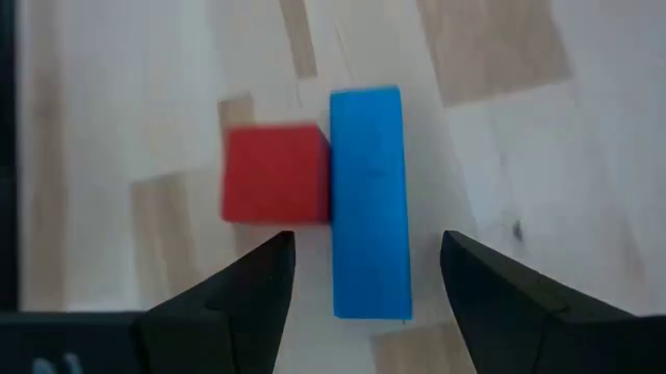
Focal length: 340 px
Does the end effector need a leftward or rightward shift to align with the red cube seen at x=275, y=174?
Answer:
Left
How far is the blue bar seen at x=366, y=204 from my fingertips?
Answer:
1.4cm
